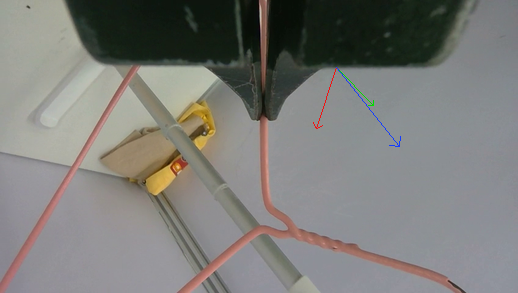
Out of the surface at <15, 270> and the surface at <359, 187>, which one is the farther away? the surface at <359, 187>
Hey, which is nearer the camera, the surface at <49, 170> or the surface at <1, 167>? the surface at <1, 167>
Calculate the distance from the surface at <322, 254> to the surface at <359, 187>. 16.8 centimetres
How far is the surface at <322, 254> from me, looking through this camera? 57.4 centimetres
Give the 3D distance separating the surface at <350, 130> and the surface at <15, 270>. 64.3 centimetres
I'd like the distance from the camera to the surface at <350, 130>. 62.9 centimetres
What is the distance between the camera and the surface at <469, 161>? 52.3 centimetres
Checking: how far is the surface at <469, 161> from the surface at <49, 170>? 85.4 centimetres
